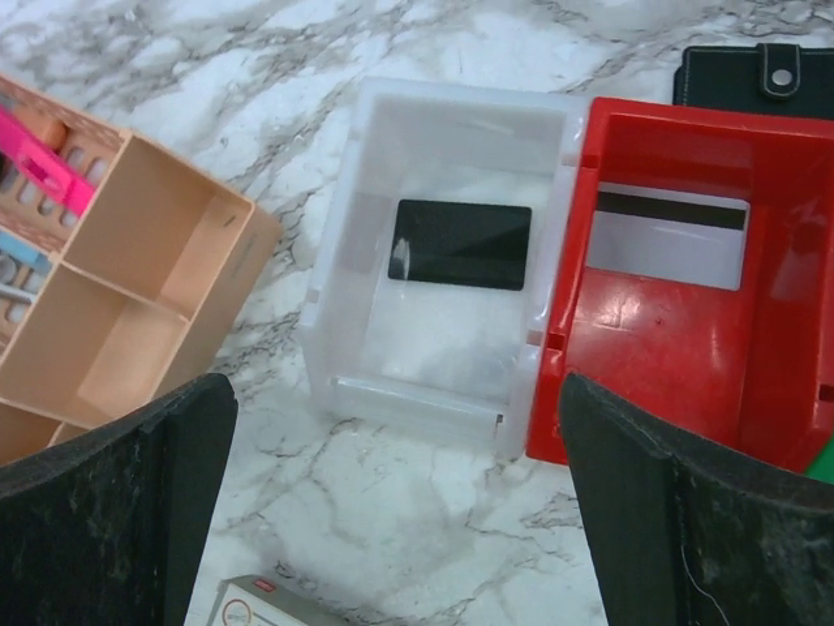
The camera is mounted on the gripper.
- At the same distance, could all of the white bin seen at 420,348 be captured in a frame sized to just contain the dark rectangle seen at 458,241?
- No.
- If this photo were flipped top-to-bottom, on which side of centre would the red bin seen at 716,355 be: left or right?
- Right.
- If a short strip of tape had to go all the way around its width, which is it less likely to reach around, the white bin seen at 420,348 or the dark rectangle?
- The white bin.
